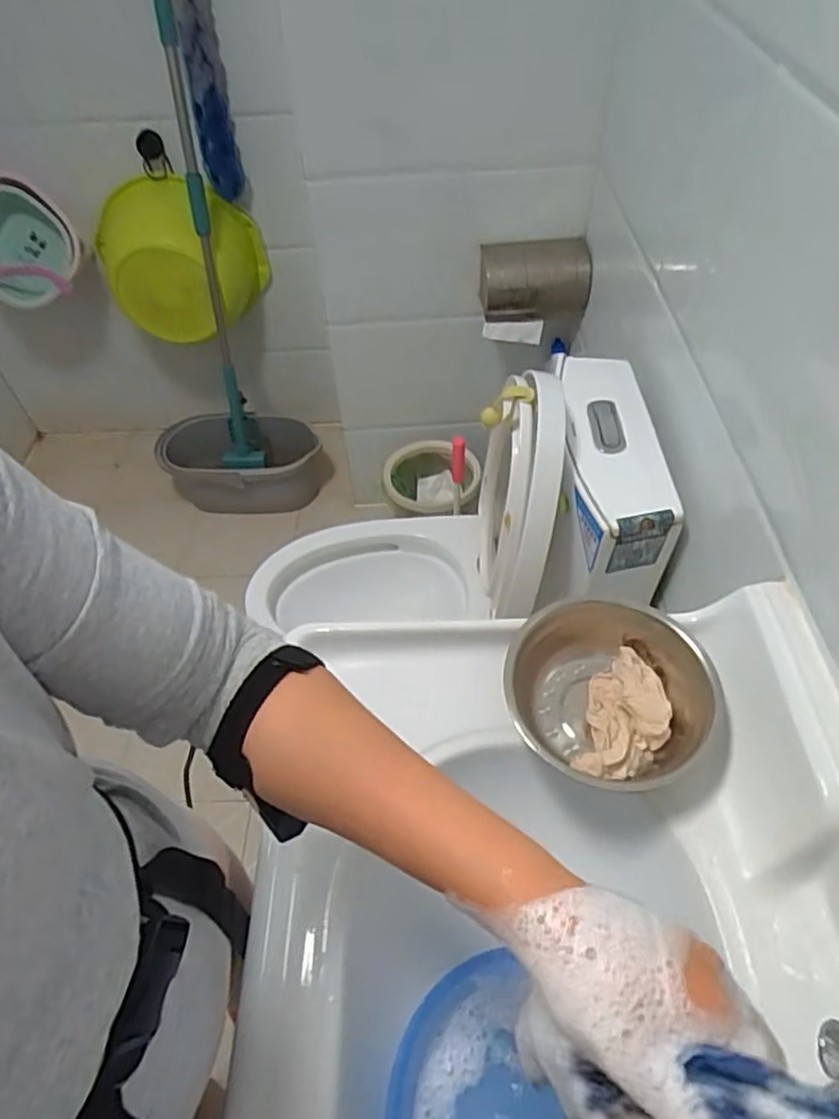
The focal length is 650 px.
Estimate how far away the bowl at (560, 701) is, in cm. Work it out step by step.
Opposite edges: (504, 695), (721, 695)
Physical span ≈ 20.9 cm
Apparent span = 721 - 504 = 217 px
Depth = focal length × physical span / apparent span = 650 × 20.9 / 217 = 62.6 cm
